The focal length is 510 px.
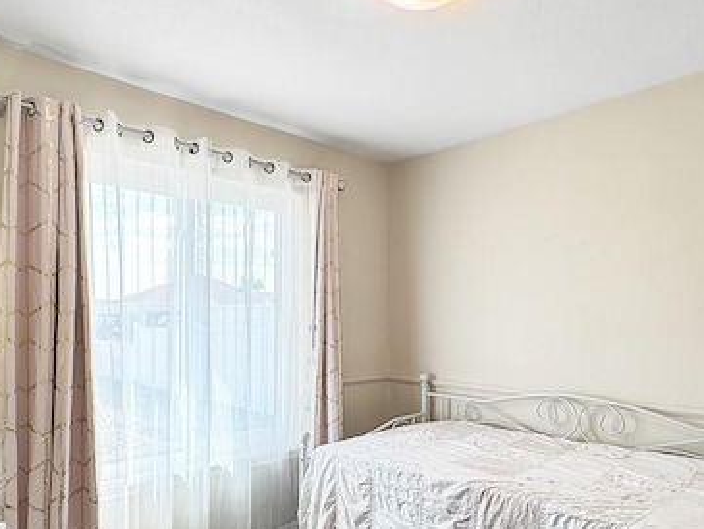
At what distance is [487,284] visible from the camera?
3.14 m

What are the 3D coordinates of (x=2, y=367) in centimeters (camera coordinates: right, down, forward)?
(-135, 41, 200)

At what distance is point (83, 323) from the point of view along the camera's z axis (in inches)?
87.1

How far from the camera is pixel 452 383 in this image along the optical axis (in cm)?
326

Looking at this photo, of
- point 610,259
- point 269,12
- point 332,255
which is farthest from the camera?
point 332,255

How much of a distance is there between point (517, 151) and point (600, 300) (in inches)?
40.0

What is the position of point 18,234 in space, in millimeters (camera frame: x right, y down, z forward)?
(-1344, -104, 2153)

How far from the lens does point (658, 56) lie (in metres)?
2.26

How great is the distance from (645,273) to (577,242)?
0.39 m

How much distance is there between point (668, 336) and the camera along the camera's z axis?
235cm

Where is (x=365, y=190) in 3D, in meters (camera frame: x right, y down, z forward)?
(0.11, -0.50, 3.70)

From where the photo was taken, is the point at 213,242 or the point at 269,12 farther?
the point at 213,242

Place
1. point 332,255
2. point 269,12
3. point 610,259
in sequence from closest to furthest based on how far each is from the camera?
point 269,12
point 610,259
point 332,255

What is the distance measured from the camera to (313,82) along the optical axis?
2.60 m

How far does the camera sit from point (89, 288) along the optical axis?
2276 millimetres

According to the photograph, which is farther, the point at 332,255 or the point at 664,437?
the point at 332,255

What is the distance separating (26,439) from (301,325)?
4.96 feet

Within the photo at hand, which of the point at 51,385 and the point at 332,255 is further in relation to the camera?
the point at 332,255

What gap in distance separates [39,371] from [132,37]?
1.41 metres

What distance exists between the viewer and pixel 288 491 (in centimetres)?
299

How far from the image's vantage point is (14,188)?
6.98 ft

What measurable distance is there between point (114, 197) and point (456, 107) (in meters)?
1.78

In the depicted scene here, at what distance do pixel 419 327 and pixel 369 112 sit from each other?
1449 mm
